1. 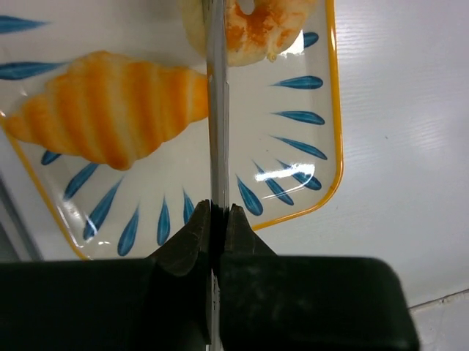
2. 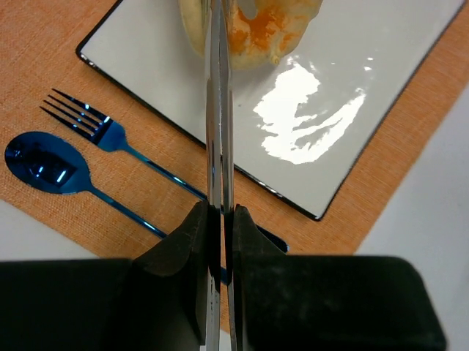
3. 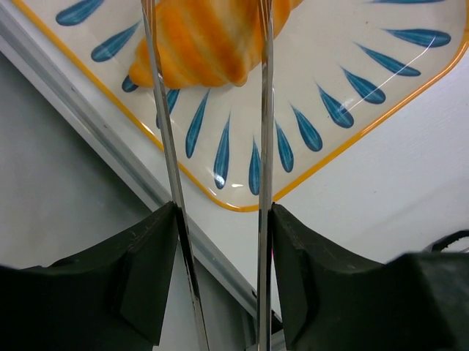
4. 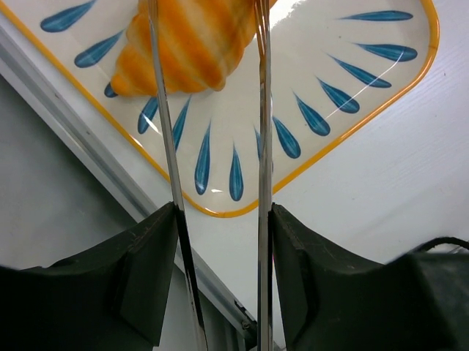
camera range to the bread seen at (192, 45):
0.171 m.
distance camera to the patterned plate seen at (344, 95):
0.263 m.
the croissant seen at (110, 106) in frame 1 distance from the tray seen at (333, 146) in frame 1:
0.208 m.
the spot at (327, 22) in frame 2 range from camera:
0.218 m.
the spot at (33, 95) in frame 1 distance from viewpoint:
0.212 m.
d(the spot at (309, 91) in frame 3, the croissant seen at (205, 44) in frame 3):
0.105 m.
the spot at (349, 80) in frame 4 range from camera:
0.258 m.
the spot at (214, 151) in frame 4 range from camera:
0.264 m.
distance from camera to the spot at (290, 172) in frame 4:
0.280 m.
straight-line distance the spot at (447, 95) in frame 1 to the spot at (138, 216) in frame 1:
0.338 m.
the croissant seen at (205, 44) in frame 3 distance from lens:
0.183 m.
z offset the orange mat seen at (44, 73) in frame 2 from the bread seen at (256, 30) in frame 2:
0.037 m.
